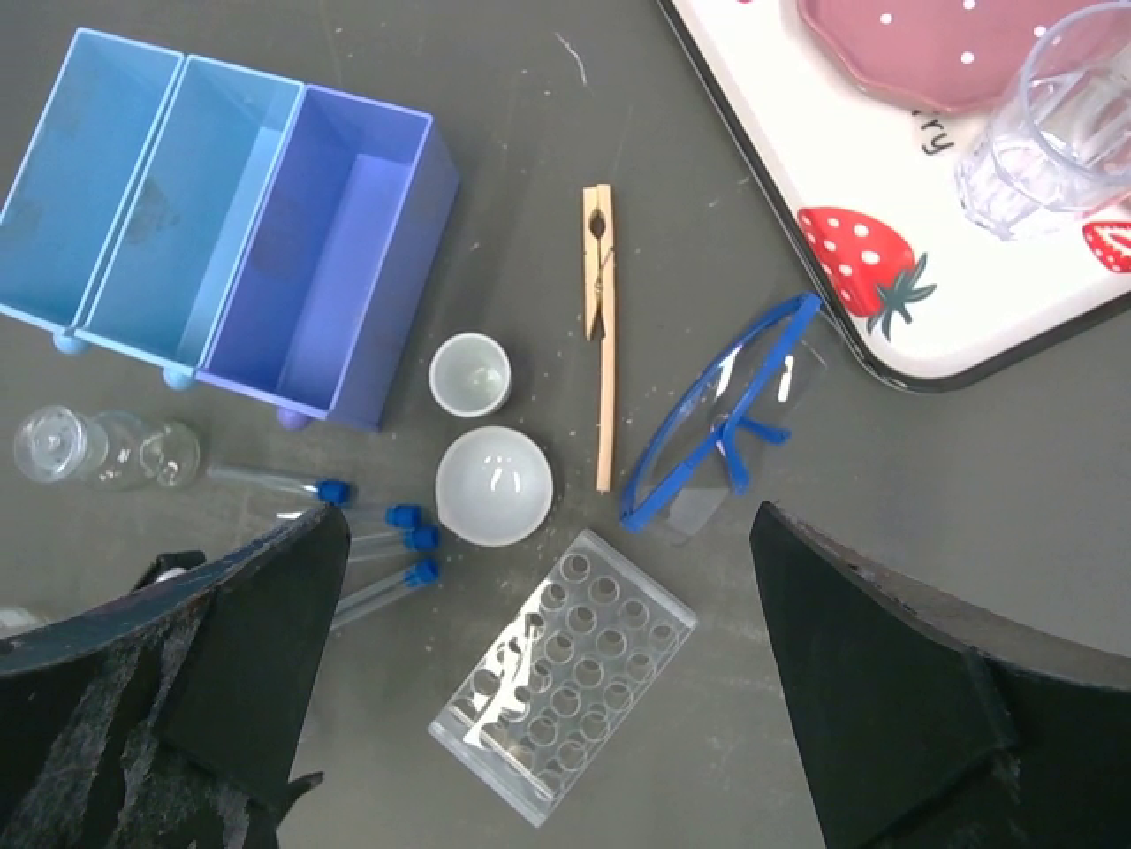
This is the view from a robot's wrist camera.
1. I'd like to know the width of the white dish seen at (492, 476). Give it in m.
It's about 0.065 m across.
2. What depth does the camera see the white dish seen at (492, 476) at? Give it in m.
Depth: 0.390 m.
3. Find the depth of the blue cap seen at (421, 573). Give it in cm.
Roughly 39.4 cm from the viewpoint.
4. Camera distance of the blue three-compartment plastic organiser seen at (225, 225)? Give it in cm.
Somewhere near 44.0 cm.
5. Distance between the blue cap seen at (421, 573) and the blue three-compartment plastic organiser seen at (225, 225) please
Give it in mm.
Approximately 257 mm.
